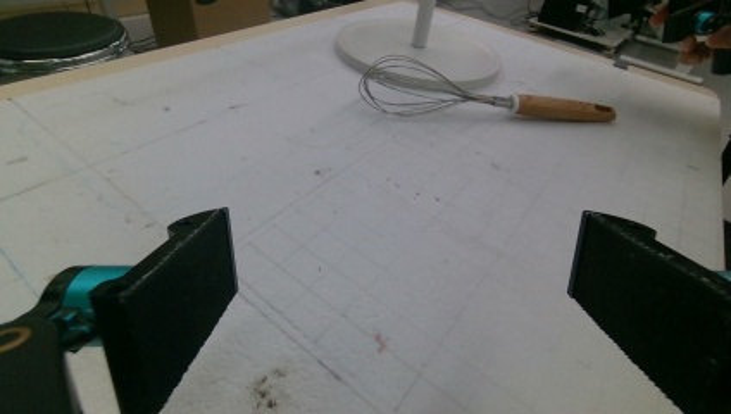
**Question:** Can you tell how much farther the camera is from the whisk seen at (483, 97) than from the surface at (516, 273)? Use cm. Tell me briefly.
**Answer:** by 14.8 centimetres

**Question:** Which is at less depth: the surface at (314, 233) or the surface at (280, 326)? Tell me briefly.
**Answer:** That's the surface at (280, 326).

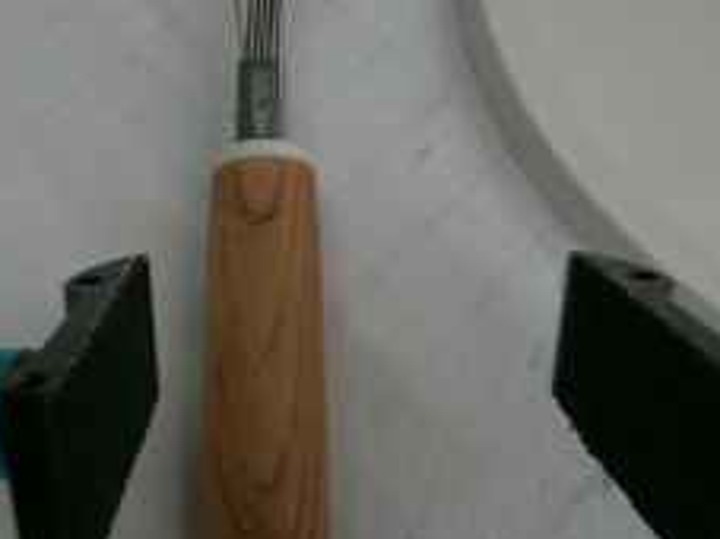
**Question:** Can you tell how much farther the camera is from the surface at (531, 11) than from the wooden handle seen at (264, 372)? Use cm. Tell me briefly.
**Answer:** by 5.2 centimetres

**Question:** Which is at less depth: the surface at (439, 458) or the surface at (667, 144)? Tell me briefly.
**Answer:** That's the surface at (439, 458).

